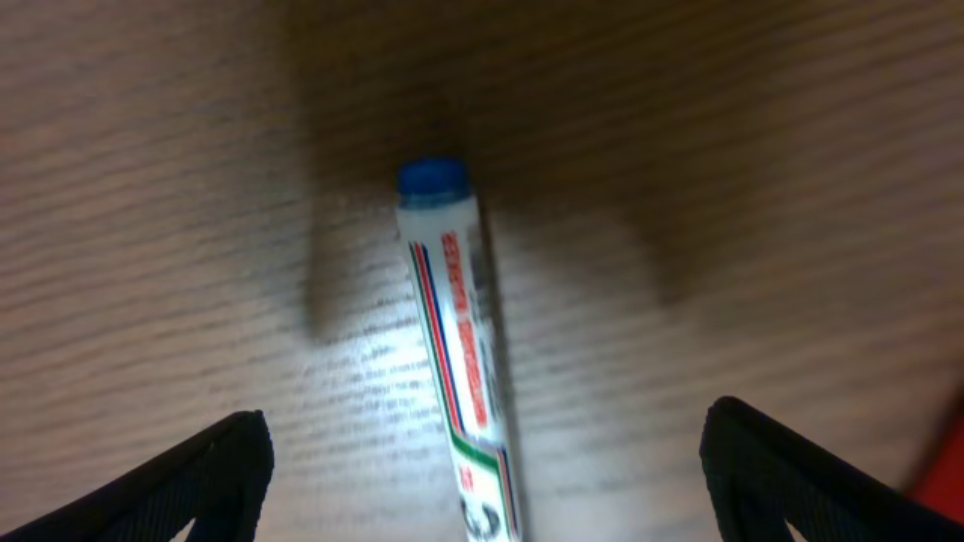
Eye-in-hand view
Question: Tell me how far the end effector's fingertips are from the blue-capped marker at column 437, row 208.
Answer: About 0.05 m.

